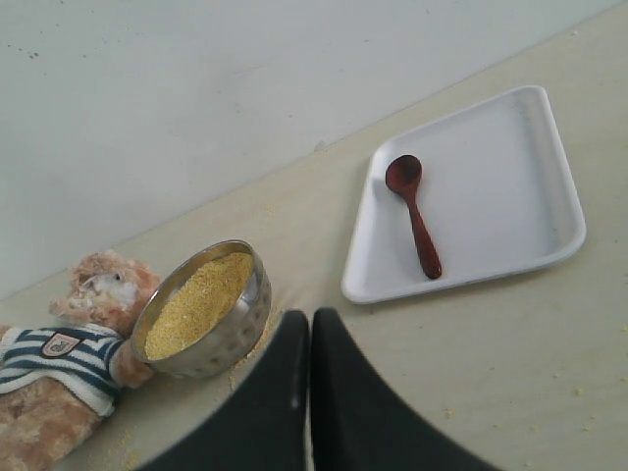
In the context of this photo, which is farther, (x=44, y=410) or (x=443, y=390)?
(x=44, y=410)

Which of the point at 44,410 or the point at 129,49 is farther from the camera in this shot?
the point at 129,49

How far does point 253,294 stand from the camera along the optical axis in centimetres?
41.1

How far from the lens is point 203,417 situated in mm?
414

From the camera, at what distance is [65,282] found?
88.8 centimetres

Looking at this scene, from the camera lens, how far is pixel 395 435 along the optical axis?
6.8 cm

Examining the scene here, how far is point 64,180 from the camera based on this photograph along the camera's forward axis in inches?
31.70

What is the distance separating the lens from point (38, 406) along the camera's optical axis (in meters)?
0.433

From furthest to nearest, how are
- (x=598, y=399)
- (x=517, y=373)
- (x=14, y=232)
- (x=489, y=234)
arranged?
(x=14, y=232) > (x=489, y=234) > (x=517, y=373) > (x=598, y=399)

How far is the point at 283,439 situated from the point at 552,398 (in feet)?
0.847

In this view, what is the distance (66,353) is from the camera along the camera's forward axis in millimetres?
452

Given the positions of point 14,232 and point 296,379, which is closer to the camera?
point 296,379

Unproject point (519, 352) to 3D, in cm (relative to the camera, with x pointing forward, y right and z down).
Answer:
(30.3, 12.9, 8.6)

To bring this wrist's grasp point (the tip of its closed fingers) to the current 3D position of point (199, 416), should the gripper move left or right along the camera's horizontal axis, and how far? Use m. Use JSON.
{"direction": "left", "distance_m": 0.095}

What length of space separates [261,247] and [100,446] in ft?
0.851

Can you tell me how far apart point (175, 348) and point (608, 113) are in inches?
17.20

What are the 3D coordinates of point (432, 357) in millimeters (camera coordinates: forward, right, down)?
(335, 83, 98)

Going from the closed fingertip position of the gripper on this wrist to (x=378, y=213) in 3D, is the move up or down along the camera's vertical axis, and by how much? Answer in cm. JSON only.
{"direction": "up", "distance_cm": 3.4}

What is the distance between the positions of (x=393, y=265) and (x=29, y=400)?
13.62 inches

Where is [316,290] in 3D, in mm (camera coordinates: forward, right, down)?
(462, 5, 73)

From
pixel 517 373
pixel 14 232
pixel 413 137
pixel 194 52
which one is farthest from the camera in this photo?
pixel 14 232

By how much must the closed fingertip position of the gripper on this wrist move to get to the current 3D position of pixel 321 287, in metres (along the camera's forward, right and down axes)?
(0.342, 0.010, 0.038)

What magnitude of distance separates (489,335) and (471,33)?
413 mm

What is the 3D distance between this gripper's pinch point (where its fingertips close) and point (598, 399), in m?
0.216

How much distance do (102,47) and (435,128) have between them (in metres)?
0.449

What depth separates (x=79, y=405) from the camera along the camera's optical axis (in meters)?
0.442

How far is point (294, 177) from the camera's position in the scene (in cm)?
69.5
